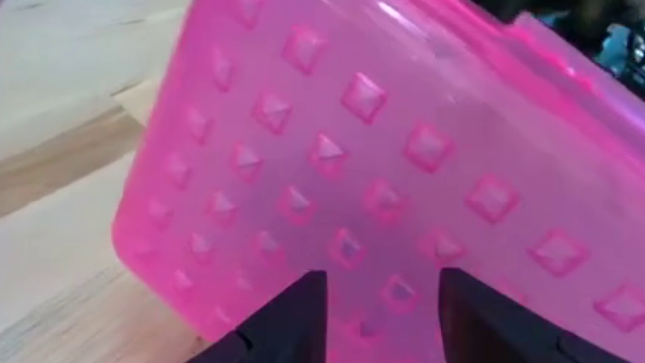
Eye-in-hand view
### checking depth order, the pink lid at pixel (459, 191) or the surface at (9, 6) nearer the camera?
the pink lid at pixel (459, 191)

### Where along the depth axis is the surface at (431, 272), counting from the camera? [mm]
135 millimetres

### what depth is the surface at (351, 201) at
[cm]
14 centimetres

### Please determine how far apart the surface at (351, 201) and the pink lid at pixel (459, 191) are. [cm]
3 centimetres

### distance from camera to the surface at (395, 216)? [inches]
5 inches

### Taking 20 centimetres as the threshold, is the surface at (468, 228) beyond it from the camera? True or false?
false

